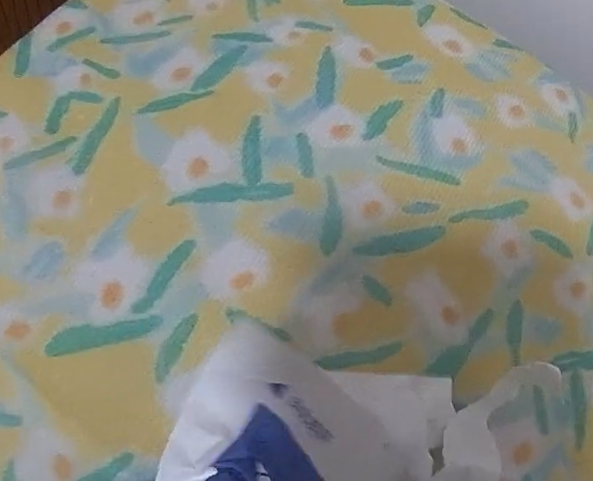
How much extra distance from the camera does the spot at pixel [85, 30] have compared with the spot at pixel [332, 444] in mm?
Roughly 73 millimeters.
I want to know how far the spot at pixel [452, 192] is from the camera. (in mm)
Roughly 164 millimeters.
How far does the camera sit from the spot at pixel [299, 301] in mm?
Roughly 139 millimeters.
Distance of the spot at pixel [548, 25] from the lens in mm?
Roughly 214 millimeters.
